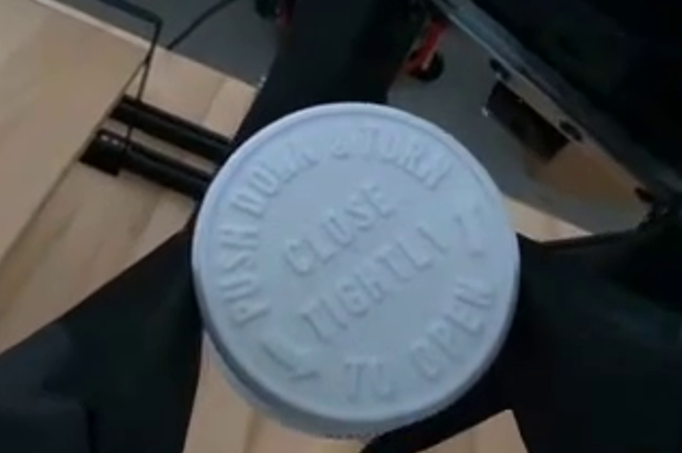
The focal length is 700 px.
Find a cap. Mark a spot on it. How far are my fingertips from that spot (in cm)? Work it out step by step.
Where the fingertips would meet: pixel (350, 271), depth ≈ 11.0 cm
Cap: pixel (355, 236), depth ≈ 9.3 cm
Forward = object depth − fingertip depth = 9.3 − 11.0 = -1.7 cm
Right of the fingertips ≈ -0.1 cm
Down from the fingertips ≈ -0.7 cm
Distance = √(forward² + right² + down²) = √((-1.7)² + (-0.1)² + (-0.7)²) = 1.8 cm
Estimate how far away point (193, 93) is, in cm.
75.6
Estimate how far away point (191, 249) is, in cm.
9.7
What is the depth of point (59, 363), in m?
0.07
